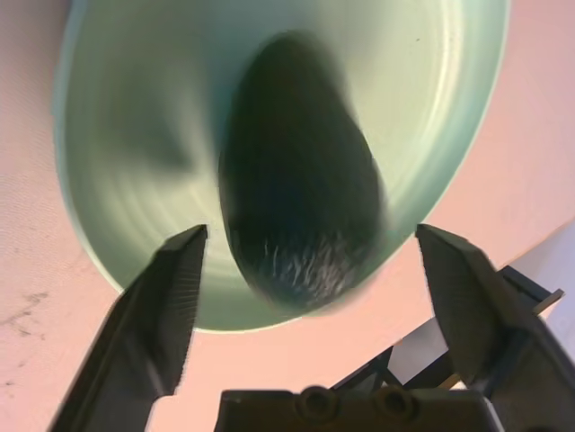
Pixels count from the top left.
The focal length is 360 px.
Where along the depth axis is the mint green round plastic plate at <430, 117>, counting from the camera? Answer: approx. 20 centimeters
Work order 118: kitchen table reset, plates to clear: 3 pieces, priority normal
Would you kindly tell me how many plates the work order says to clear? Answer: 3 pieces
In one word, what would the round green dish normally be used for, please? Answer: Serving
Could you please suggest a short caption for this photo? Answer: Dark oval object on a plate
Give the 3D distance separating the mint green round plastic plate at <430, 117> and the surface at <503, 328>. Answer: approx. 15 centimeters
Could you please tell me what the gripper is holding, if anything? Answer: The gripper does not appear to be holding anything.
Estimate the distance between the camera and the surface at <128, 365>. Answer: approx. 7 centimeters
